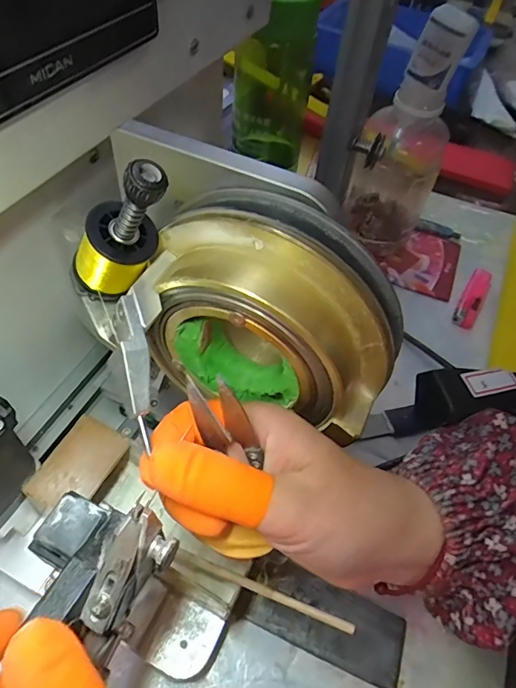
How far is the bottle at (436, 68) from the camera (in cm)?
34.8
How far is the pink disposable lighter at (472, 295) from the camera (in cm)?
43.8
